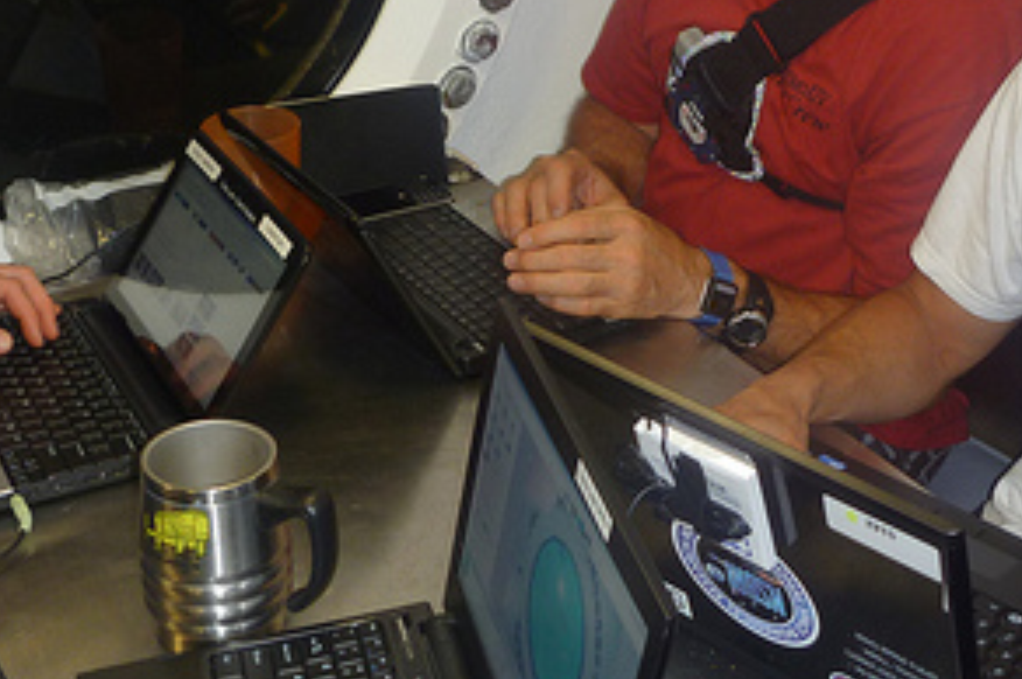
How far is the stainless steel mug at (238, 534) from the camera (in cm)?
142.4
